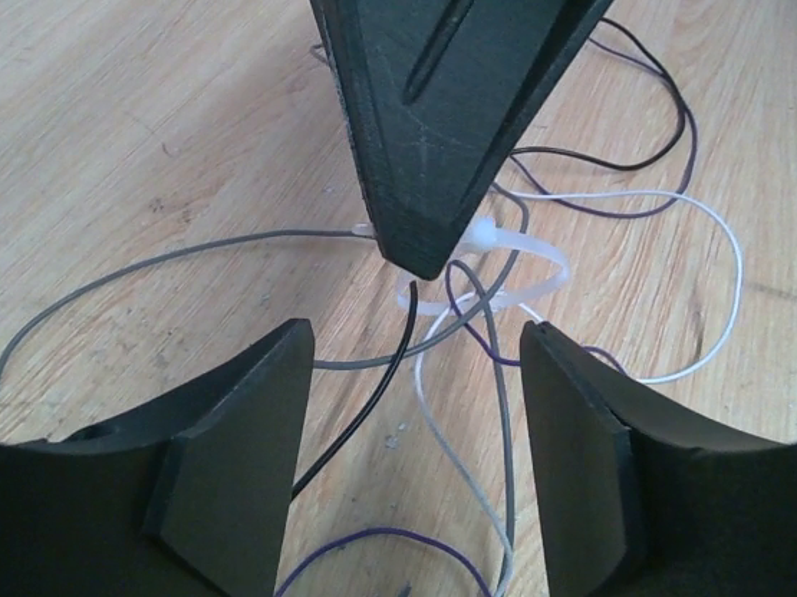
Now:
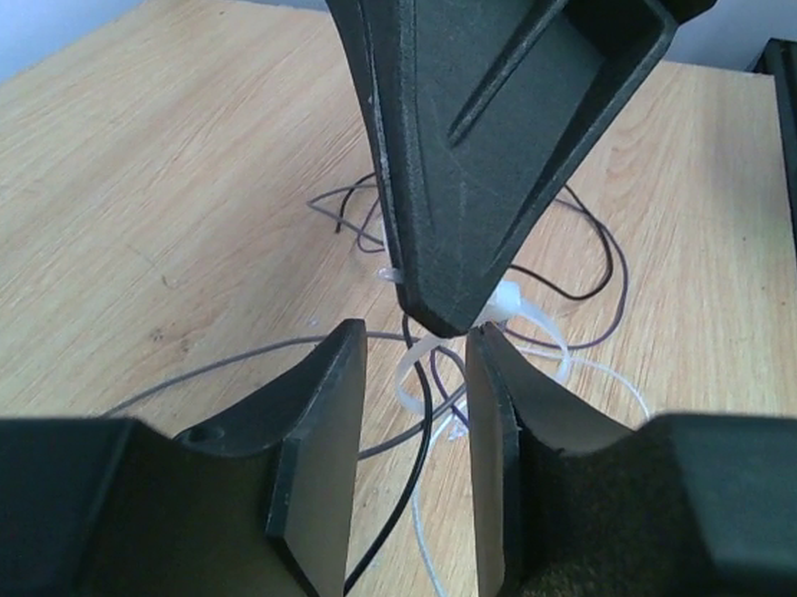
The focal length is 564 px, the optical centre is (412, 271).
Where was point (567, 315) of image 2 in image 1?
[623, 180]
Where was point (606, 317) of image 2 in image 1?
[670, 183]
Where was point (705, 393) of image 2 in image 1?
[790, 267]
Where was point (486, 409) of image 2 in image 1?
on the gripper
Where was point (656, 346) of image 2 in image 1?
[731, 215]
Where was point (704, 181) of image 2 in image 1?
[795, 30]
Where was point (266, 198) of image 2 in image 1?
[277, 60]
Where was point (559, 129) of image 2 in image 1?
moved
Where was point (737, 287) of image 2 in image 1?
out of view
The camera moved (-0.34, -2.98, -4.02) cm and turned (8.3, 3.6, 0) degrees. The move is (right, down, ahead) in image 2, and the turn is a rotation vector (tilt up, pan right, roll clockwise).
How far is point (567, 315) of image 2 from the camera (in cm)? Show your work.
Same point in image 1: (623, 180)
Lens distortion: small
Corrected for the turn = (623, 180) rotated by (-8.3, -3.6, 0) degrees = (581, 264)
Shift in y = 264 - 315 = -51 px
Pixels from centre = 264 - 271 = -7 px
Depth = (focal length * move down - pixels from centre * move ahead) / shift = (564 * (-2.98) - (-7) * (-4.02)) / (-51) = (-1680.72 - 28.14) / (-51) = -1708.86 / (-51) = 33.5 cm
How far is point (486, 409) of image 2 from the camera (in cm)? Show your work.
Same point in image 1: it moves with the camera, so can't triangulate
Depth: about 9.5 cm
